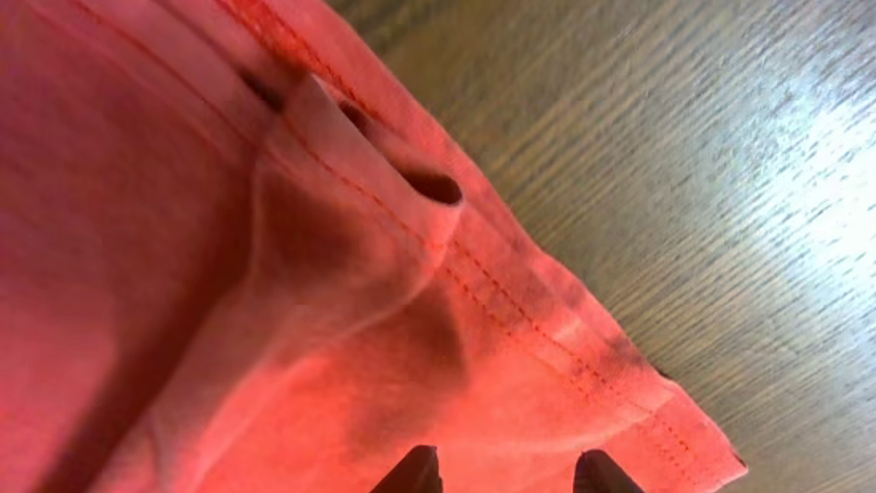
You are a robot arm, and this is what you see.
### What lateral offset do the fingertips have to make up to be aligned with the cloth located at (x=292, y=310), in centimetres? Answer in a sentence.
To be in line with the cloth located at (x=292, y=310), the fingertips should slide 5.0 centimetres left.

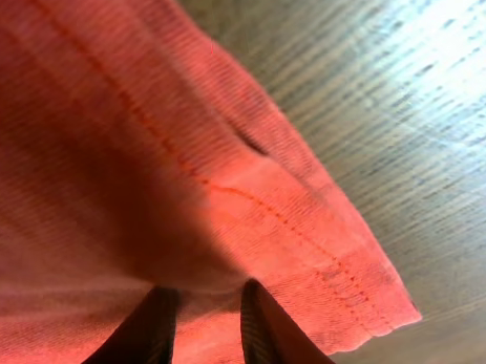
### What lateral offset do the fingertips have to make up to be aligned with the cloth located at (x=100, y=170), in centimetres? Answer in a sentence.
To be in line with the cloth located at (x=100, y=170), the fingertips should slide 2.1 centimetres left.

